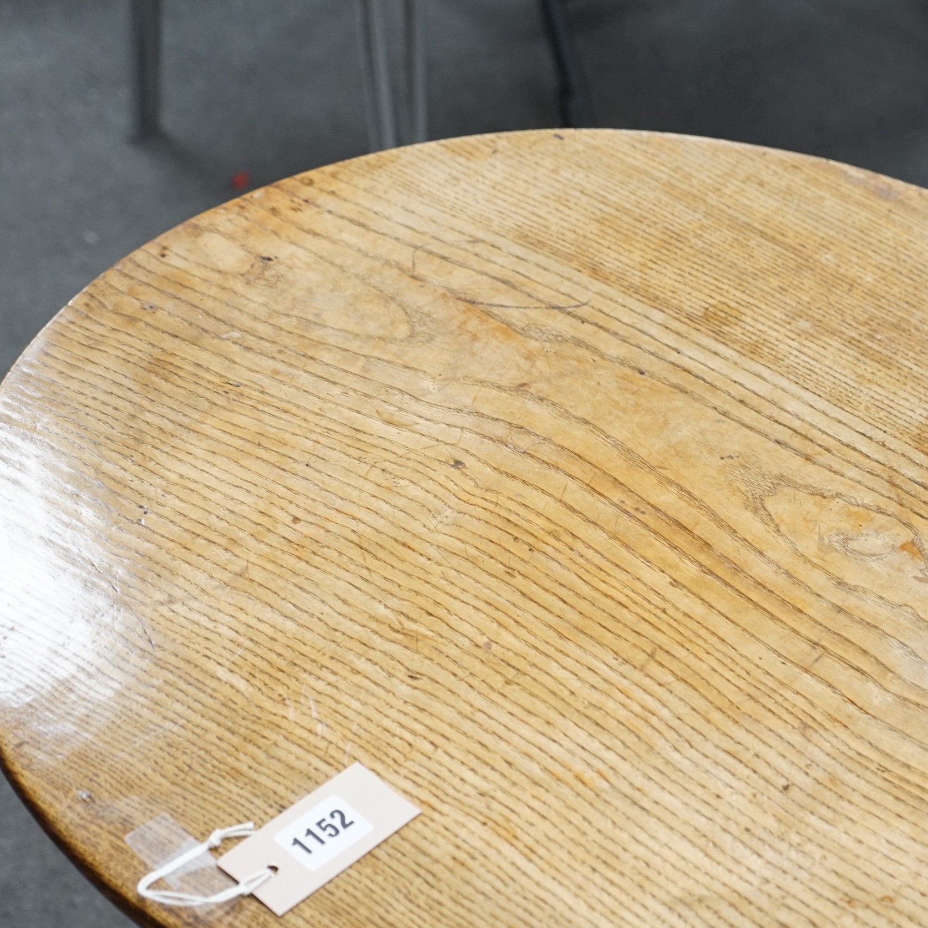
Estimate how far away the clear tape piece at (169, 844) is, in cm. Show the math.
Opposite edges: (151, 818), (212, 894)
Real span ~ 4.4 cm
Span in pixels = sqrt((212 - 151)**2 + (894 - 818)**2) = 97 px
Focal length ~ 1550 px
Depth = focal length * real span / span in pixels = 1550 * 4.4 / 97 = 70.3 cm
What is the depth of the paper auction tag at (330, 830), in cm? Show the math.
Opposite edges: (254, 894), (396, 791)
Real span ~ 8.0 cm
Span in pixels = sqrt((396 - 254)**2 + (894 - 791)**2) = 175 px
Depth = focal length * real span / span in pixels = 1550 * 8.0 / 175 = 70.9 cm
